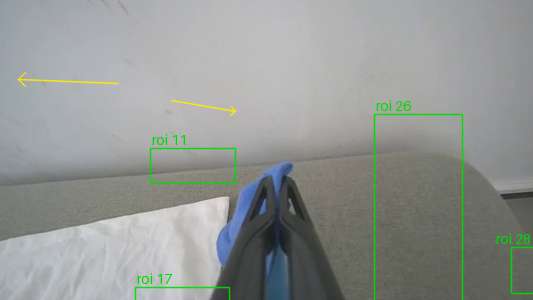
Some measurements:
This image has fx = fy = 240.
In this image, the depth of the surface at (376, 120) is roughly 0.376 m.
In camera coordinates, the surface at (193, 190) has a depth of 0.361 m.
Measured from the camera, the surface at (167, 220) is 0.325 m away.
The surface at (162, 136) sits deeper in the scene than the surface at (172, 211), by 0.083 m.
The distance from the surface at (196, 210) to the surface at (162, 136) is 0.160 m.
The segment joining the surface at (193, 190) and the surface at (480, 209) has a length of 0.391 m.
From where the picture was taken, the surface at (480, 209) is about 0.285 m away.
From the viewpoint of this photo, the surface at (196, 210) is 0.329 m away.
